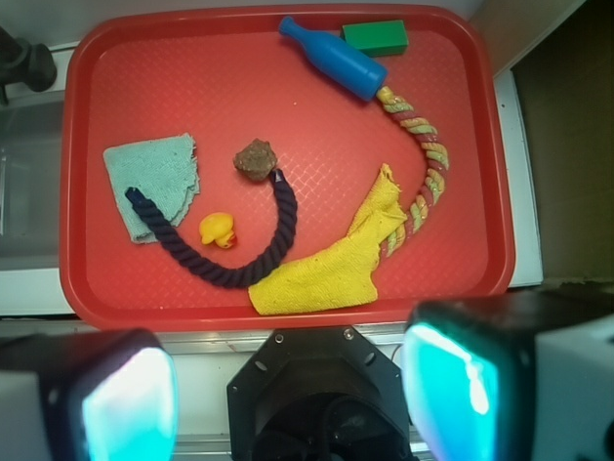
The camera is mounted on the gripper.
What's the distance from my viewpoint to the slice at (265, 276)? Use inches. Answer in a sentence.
I don't see any slice in this image.
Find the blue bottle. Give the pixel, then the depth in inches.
(331, 57), 12 in
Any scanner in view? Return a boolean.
false
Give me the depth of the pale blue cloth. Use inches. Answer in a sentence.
From the viewpoint of this photo, the pale blue cloth is 11 in away.
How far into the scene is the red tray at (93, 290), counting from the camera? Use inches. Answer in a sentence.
The distance from the camera to the red tray at (93, 290) is 11 in.
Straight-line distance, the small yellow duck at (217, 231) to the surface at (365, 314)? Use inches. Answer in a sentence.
Measured point to point, the small yellow duck at (217, 231) and the surface at (365, 314) are 6 in apart.
